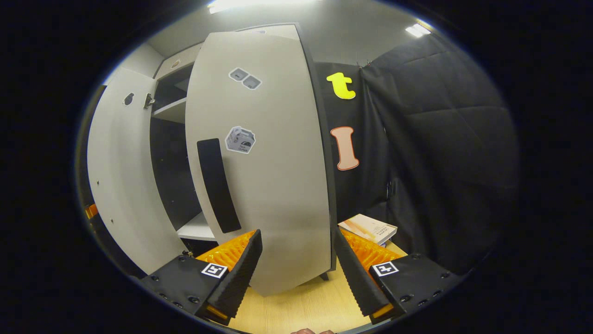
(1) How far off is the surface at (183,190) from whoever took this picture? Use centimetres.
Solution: roughly 43.7 centimeters
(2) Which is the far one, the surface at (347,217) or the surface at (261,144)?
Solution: the surface at (347,217)
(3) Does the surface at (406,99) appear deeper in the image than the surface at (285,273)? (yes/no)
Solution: yes
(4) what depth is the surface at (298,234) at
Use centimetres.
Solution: roughly 30.2 centimeters
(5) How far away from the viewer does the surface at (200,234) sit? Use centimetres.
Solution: roughly 33.5 centimeters
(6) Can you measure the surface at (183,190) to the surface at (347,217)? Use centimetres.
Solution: roughly 97.7 centimeters
